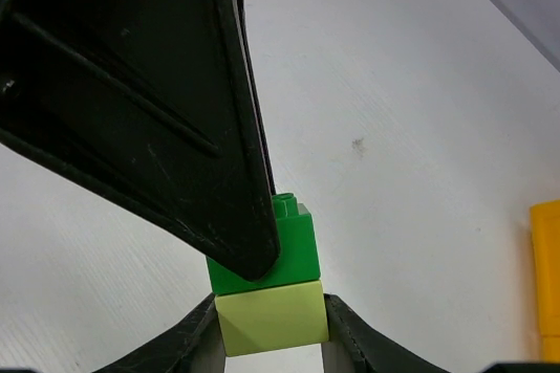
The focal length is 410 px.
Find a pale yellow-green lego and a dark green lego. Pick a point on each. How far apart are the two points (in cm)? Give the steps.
Pale yellow-green lego: at (282, 316), depth ≈ 12.1 cm
Dark green lego: at (296, 266), depth ≈ 11.8 cm
Gap across the image ≈ 1.5 cm
Depth gap = 12.1 - 11.8 = 0.3 cm
Total distance = sqrt(gap across the image^2 + depth gap^2) = sqrt(1.5^2 + 0.3^2) = 1.5 cm
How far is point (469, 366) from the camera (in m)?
0.356
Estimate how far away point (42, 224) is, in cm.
34.8
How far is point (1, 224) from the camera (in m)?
0.344
